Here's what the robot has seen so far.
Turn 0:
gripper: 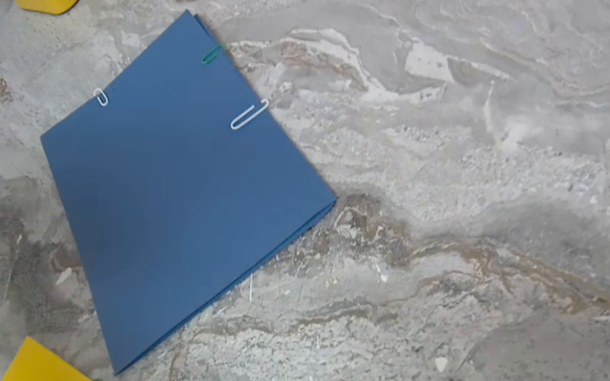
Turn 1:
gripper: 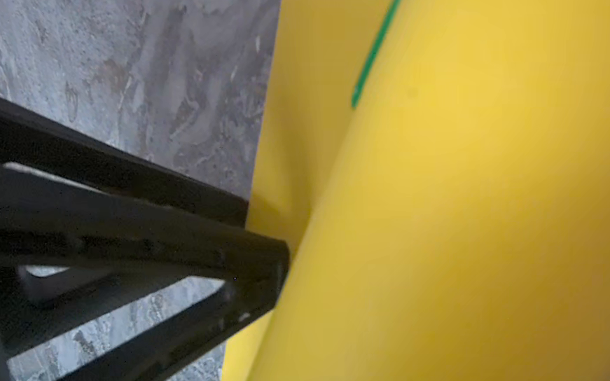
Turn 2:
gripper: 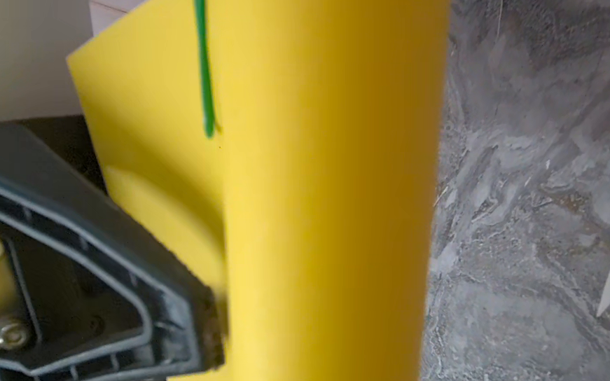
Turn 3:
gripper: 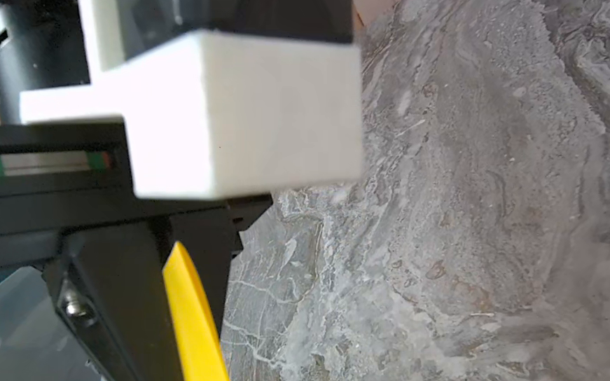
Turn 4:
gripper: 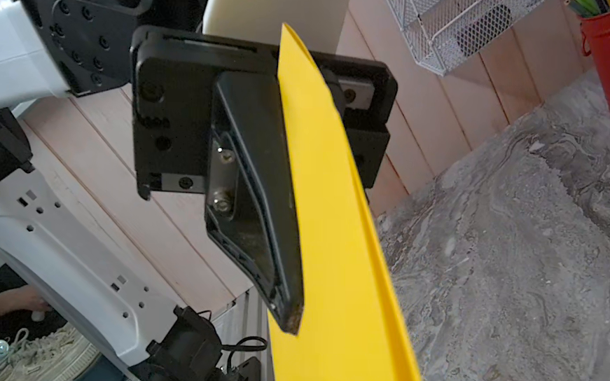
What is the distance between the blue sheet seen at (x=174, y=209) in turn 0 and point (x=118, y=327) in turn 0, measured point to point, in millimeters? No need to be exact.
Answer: 76 mm
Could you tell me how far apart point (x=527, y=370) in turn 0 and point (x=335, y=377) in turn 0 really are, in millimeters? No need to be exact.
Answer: 83 mm
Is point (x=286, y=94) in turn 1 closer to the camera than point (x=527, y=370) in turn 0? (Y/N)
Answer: Y
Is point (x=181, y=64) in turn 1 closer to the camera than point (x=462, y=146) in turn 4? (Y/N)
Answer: Y
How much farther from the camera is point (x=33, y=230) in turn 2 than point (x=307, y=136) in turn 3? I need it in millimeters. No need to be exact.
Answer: 26 mm
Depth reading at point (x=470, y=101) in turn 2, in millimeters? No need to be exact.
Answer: 277 mm
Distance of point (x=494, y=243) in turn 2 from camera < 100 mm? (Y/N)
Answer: N
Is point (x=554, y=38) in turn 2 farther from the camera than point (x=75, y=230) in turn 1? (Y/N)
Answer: Y
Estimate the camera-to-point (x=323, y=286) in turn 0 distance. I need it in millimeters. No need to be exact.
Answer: 236 mm
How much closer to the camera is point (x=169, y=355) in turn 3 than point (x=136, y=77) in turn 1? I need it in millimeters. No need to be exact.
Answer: 60 mm
